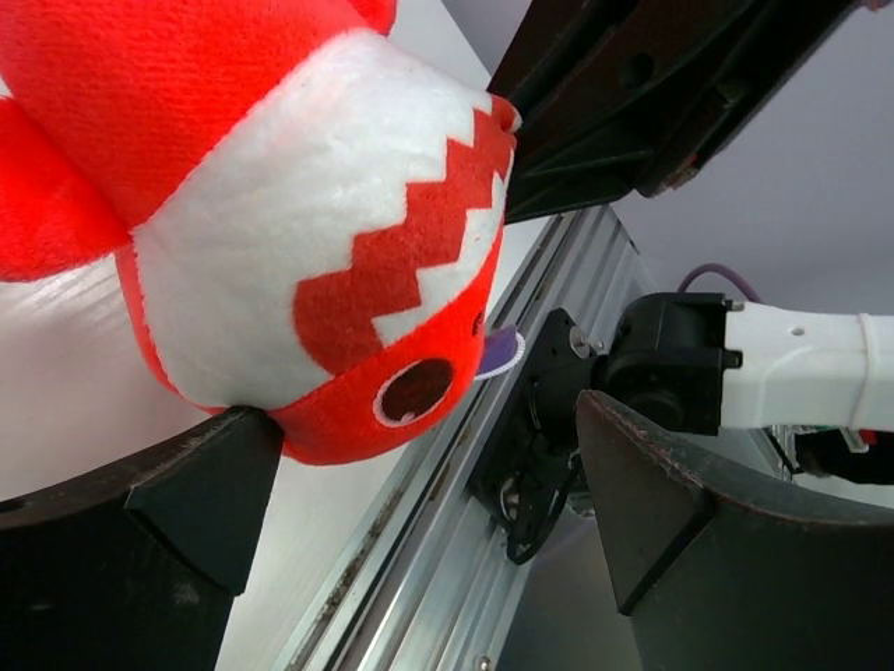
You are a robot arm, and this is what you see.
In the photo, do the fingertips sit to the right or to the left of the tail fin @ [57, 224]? right
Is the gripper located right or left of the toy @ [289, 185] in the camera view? right
